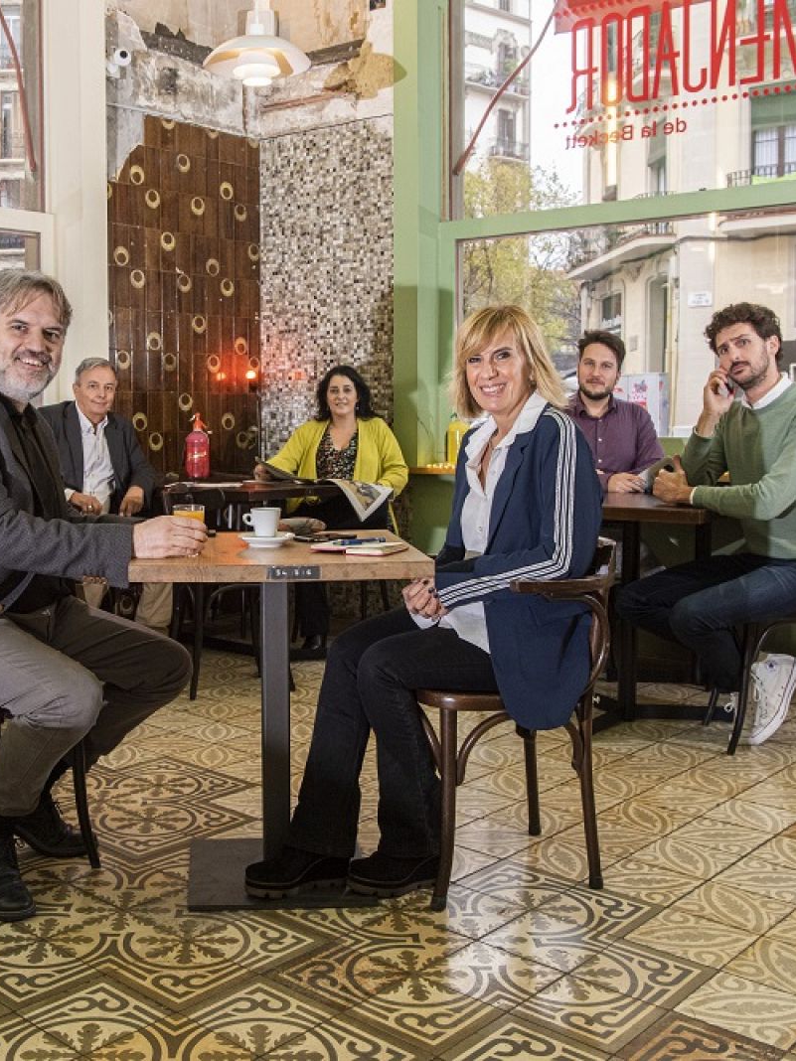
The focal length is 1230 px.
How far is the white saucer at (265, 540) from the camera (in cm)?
291.0
